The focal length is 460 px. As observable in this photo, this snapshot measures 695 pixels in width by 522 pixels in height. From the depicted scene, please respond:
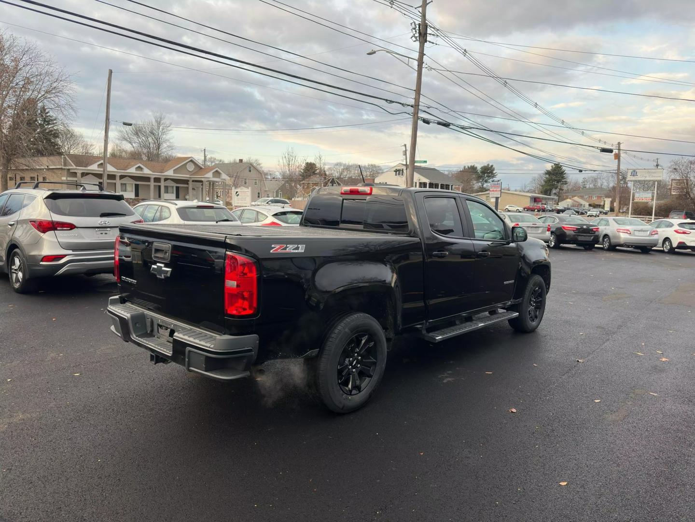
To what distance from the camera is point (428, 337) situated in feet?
15.4

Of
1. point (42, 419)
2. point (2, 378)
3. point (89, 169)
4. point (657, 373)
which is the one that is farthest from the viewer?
point (89, 169)

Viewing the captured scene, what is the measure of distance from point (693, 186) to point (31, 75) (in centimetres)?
6406

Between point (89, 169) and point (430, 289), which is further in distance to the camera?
point (89, 169)

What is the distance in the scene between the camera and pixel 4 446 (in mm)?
3217

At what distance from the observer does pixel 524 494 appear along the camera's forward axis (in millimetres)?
2881

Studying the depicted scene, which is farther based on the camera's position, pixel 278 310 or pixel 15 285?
pixel 15 285

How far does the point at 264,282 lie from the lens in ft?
10.5

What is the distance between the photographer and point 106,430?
3.49 meters

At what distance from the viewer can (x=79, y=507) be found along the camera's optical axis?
103 inches

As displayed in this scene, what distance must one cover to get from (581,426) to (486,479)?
1.30 m

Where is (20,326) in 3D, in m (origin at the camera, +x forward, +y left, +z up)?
(6.03, 4.31, -0.86)

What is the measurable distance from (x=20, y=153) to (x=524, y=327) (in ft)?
124

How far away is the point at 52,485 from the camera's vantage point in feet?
9.24

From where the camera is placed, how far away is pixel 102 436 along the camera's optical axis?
11.2ft

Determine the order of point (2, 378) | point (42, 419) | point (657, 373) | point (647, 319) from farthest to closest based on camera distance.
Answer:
point (647, 319), point (657, 373), point (2, 378), point (42, 419)

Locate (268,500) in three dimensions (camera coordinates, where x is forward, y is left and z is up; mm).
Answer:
(2754, 475, -1437)

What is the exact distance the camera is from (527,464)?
321 centimetres

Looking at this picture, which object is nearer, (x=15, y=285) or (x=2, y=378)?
(x=2, y=378)

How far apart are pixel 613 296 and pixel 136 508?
32.7 ft

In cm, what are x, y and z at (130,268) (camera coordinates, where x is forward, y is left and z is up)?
(417, 198, -6)

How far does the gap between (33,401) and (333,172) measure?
3026 inches

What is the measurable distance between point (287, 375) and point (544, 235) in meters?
17.6
